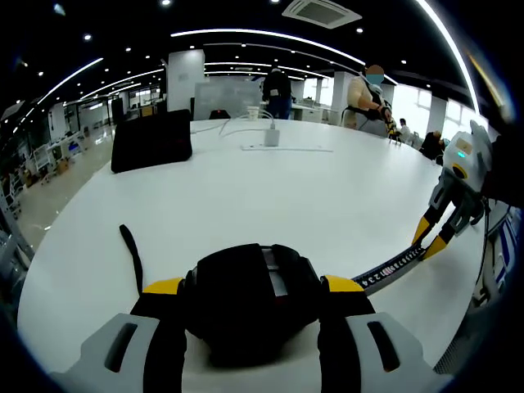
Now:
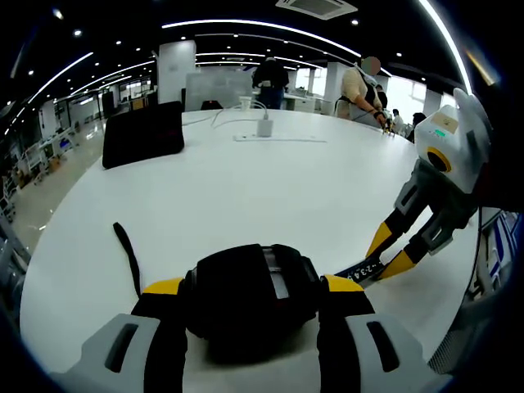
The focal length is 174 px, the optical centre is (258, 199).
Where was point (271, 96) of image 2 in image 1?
[279, 106]
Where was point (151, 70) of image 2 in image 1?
[161, 79]
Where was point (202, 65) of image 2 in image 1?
[211, 74]
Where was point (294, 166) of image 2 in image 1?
[300, 175]
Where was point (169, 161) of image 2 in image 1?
[176, 168]
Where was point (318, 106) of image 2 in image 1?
[325, 116]
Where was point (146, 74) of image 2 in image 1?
[155, 82]
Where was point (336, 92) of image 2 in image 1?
[342, 102]
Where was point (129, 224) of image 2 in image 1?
[135, 226]
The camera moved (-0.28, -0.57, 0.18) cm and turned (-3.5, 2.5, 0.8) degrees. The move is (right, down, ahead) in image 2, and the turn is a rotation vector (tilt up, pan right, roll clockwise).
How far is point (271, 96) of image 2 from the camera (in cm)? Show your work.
Same point in image 1: (279, 106)
Lens distortion: too large to triangulate
Depth: about 239.1 cm
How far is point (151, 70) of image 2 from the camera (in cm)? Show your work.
Same point in image 1: (161, 79)
Lens distortion: too large to triangulate
Depth: about 344.9 cm
